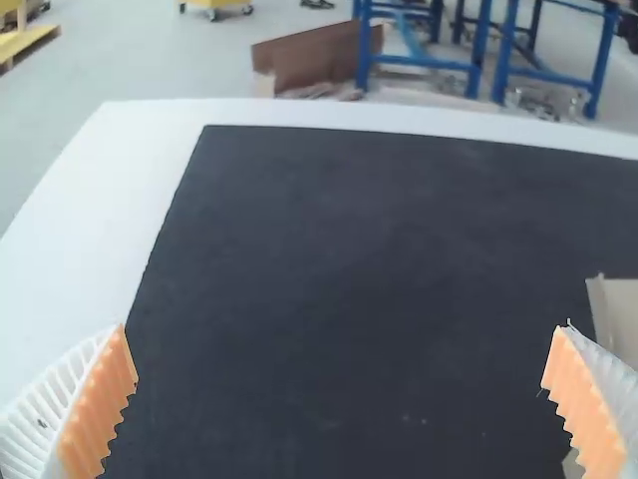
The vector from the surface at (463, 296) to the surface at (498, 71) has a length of 2.49 m.
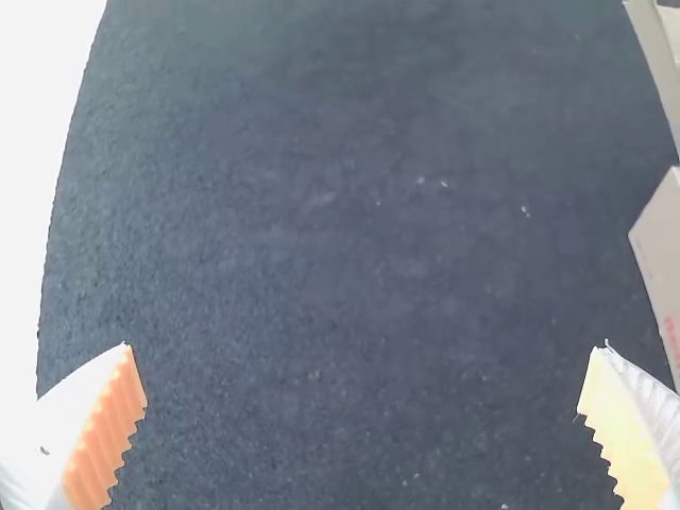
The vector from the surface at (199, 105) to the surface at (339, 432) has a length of 0.28 m.
